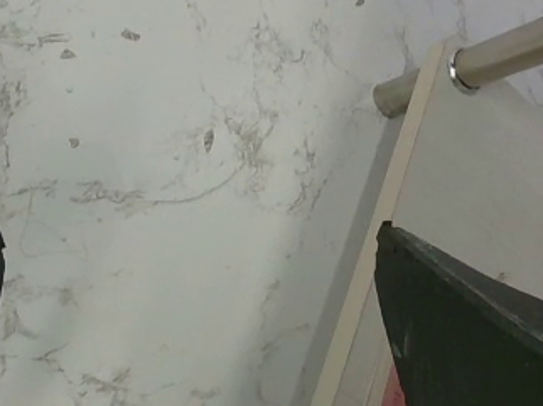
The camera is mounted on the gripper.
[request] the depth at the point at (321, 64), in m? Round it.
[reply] 0.44 m
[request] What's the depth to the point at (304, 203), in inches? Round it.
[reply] 16 in
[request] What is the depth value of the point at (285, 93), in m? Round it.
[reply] 0.42 m
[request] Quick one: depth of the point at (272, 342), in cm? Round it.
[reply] 38 cm
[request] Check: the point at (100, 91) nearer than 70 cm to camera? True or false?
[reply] true
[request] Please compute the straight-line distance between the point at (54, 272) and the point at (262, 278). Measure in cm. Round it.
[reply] 12 cm
